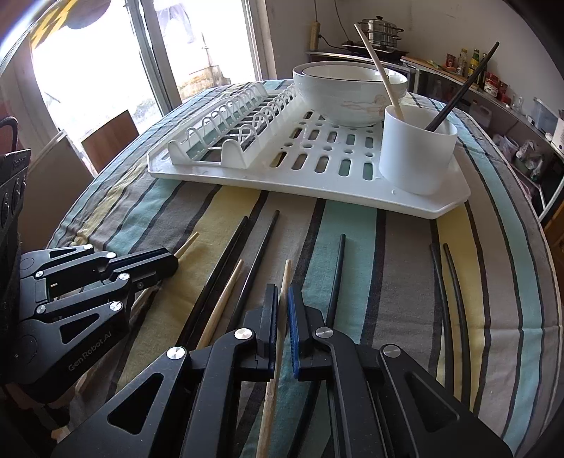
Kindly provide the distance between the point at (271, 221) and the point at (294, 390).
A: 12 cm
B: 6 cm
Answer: A: 12 cm
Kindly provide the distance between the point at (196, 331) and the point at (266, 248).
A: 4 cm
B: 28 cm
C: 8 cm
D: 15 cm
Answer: C: 8 cm
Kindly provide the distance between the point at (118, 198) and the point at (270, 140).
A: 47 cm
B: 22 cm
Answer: B: 22 cm
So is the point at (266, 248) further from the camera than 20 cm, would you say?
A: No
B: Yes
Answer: A: No
